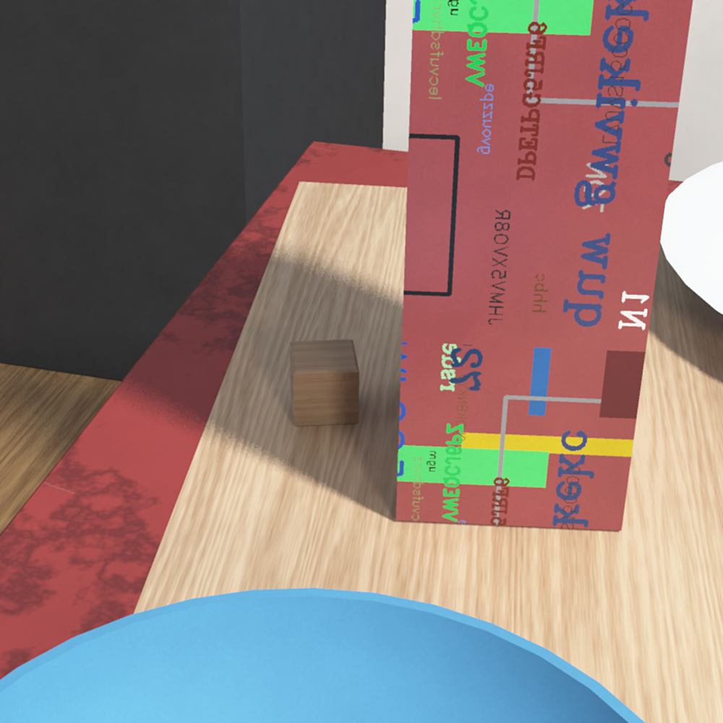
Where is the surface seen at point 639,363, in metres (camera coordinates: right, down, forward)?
(0.076, 0.001, 0.381)

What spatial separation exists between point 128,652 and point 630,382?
157mm

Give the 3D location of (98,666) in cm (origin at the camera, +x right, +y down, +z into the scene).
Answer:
(-5.9, 6.8, 31.2)

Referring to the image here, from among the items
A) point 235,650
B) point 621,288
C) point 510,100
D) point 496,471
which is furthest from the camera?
point 496,471

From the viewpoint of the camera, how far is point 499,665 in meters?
0.314

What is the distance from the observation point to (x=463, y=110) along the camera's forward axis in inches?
13.70

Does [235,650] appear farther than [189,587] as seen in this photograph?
No

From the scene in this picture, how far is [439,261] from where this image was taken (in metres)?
0.369

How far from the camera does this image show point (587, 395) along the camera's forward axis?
387 mm

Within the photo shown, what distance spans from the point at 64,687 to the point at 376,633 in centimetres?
7.2

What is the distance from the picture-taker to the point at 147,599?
38.1 cm

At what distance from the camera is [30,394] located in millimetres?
1727

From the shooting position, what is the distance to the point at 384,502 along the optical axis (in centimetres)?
42.2

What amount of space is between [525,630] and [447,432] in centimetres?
6.0

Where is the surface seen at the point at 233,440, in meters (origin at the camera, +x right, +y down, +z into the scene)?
(-0.041, 0.026, 0.450)

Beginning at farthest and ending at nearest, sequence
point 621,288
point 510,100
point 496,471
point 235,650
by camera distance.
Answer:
point 496,471, point 621,288, point 510,100, point 235,650

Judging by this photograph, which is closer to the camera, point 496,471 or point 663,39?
point 663,39

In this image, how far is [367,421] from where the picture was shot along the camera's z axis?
1.513 ft

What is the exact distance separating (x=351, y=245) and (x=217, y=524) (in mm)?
197

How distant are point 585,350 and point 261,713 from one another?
13.3 cm

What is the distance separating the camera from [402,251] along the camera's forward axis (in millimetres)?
574

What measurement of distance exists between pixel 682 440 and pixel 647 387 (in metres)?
0.034

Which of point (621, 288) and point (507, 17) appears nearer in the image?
point (507, 17)
